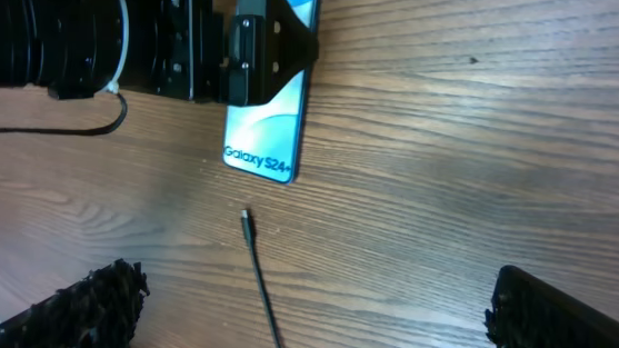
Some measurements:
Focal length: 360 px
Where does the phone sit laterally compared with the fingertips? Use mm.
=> 48 millimetres left
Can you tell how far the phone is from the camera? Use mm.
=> around 292 millimetres
